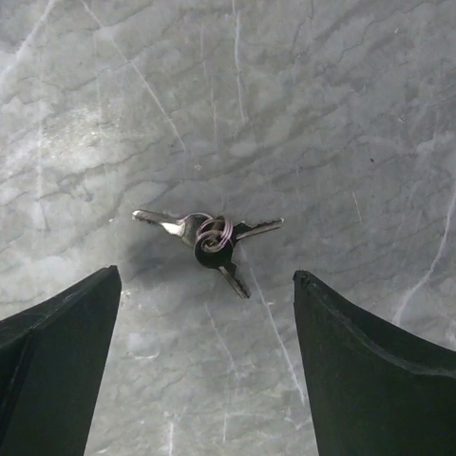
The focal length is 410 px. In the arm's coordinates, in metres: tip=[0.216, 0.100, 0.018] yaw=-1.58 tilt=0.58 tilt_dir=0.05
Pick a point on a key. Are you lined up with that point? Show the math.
Key: at (182, 227)
Spot straight below the gripper: (205, 265)
Error right in the image ≈ -0.009 m
Error up in the image ≈ 0.015 m
Image right, in the arm's axes = (cos(yaw), sin(yaw)) = (cos(-1.58), sin(-1.58)) = (-0.009, -1.000)
Image up, in the arm's axes = (-sin(yaw), cos(yaw)) = (1.000, -0.009)
Move = error right × image right + error up × image up = -0.009 × (-0.009, -1.000) + 0.015 × (1.000, -0.009) = (0.015, 0.009) m
Goal = tip + move = (0.216, 0.100) + (0.015, 0.009) = (0.231, 0.109) m
Length of the move = √(0.015² + 0.009²) = 0.017 m
Lined up (within 0.02 m)? 0.017 < 0.02, so yes
